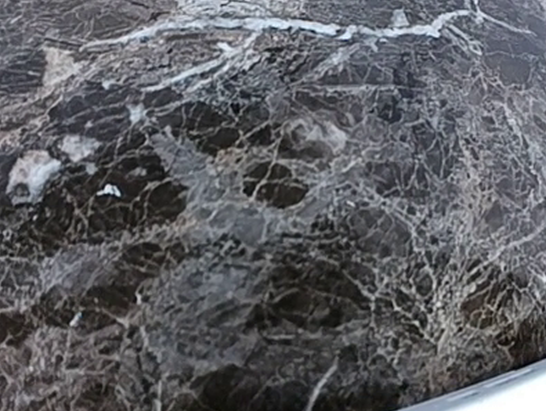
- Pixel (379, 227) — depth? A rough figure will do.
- Approximately 15 centimeters.
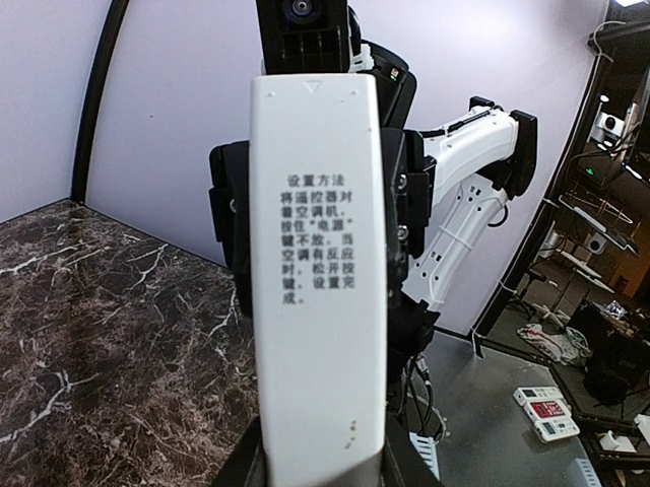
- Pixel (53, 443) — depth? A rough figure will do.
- Approximately 23 centimeters.
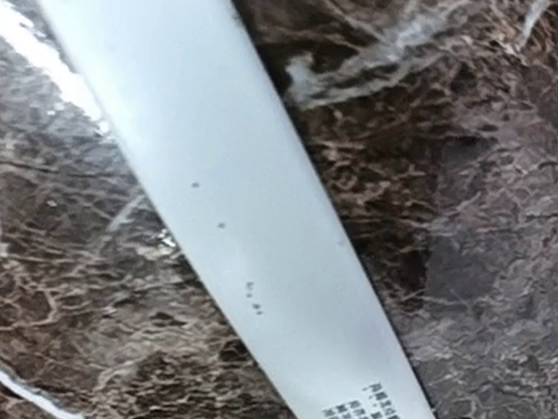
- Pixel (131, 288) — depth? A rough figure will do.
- Approximately 11 centimeters.
